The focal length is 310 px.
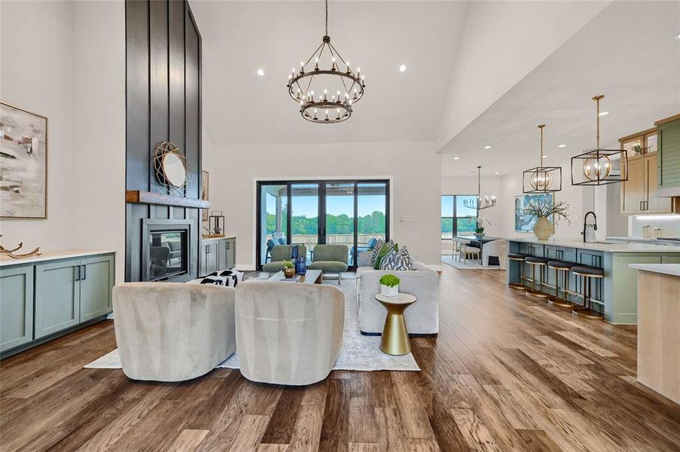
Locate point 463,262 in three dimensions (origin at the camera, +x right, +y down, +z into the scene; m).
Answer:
(3.65, 1.08, 9.12)

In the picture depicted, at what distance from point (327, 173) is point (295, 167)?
2.67ft

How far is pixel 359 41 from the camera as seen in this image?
5.58 metres

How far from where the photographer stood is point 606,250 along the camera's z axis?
12.2ft

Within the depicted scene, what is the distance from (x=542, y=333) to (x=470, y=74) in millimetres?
4101

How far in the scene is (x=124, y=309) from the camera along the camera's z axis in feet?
7.27

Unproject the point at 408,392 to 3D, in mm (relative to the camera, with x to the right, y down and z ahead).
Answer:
(488, 1181, 2176)

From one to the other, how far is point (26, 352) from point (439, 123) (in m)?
7.47

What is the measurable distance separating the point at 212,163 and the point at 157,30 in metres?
3.70

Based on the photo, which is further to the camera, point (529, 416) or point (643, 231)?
point (643, 231)

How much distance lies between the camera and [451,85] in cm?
612

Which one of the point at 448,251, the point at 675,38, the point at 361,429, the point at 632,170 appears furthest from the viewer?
the point at 448,251

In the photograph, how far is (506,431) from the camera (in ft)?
5.83

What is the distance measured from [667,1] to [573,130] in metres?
3.68

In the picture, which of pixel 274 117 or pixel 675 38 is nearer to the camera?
pixel 675 38

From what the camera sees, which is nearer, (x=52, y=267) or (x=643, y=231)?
(x=52, y=267)

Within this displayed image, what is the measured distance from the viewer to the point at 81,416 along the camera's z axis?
6.23 feet

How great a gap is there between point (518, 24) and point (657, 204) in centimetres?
472

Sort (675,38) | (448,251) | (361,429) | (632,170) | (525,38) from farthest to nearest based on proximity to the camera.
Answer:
(448,251) > (632,170) > (525,38) > (675,38) > (361,429)

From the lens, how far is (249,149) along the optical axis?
307 inches

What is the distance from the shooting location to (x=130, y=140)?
12.2ft

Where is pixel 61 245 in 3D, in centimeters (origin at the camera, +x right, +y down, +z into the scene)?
(-332, 24, 367)

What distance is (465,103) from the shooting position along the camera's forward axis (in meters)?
5.39
